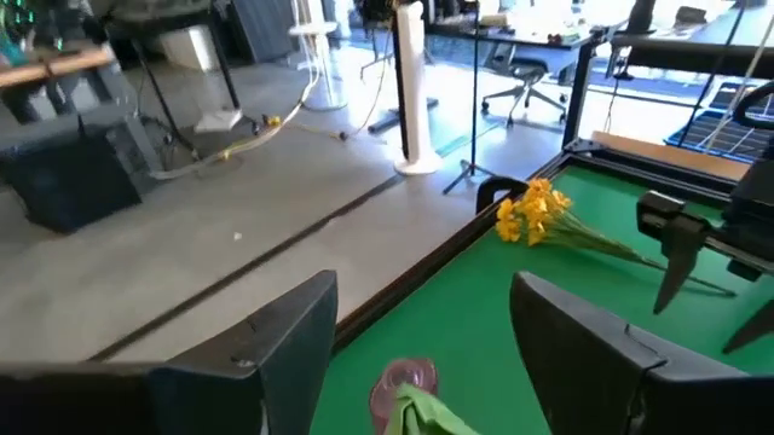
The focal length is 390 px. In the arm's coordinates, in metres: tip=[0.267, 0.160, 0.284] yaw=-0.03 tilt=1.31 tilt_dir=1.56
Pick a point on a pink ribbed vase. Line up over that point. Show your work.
Pink ribbed vase: at (413, 370)
Spot straight below the gripper: below the image
Offset right in the image: about -0.011 m
Offset up in the image: about 0.132 m
Image right, in the arm's axes = (cos(yaw), sin(yaw)) = (cos(-0.03), sin(-0.03)) = (1.000, -0.030)
Image up, in the arm's axes = (-sin(yaw), cos(yaw)) = (0.030, 1.000)
Move = offset right * image right + offset up * image up = -0.011 * (1.000, -0.030) + 0.132 * (0.030, 1.000) = (-0.007, 0.132) m
Target = tip + move = (0.267, 0.160) + (-0.007, 0.132) = (0.260, 0.292) m
Distance to move = sqrt((-0.007)^2 + 0.132^2) = 0.132 m
Lined up before the move (within 0.02 m)? 0.132 >= 0.02, so no
